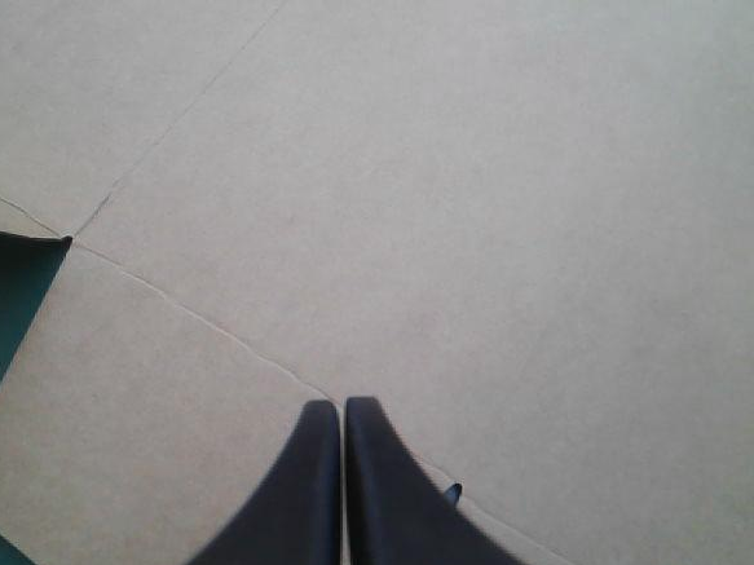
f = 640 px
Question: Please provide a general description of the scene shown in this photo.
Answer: The view is filled mostly by a plain, pale beige surface crossed by thin seam-like lines. Two dark, tapering gripper fingers extend upward from the bottom edge, with a small dark tip visible beside the right one. Parts of something dark teal appear at the left edge and in the lower left corner.

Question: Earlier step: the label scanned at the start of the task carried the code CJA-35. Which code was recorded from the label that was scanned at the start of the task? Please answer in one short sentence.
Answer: The scanned label carried the code CJA-35.

Question: Shift the hand to face the point @ (445, 194): how much over and up or down?
Answer: Right: 4.7 centimetres, up: 0.9 centimetres

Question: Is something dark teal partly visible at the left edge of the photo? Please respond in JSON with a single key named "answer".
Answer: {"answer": "yes"}

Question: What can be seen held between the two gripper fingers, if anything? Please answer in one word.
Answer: Nothing

